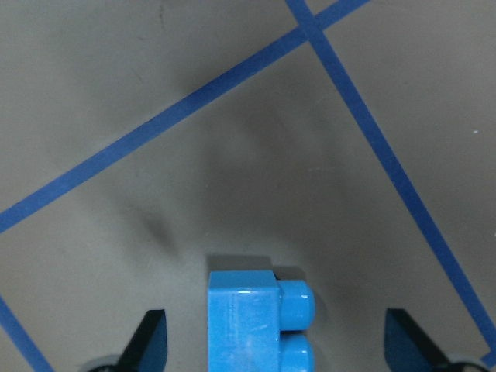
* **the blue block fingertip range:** 27 millimeters
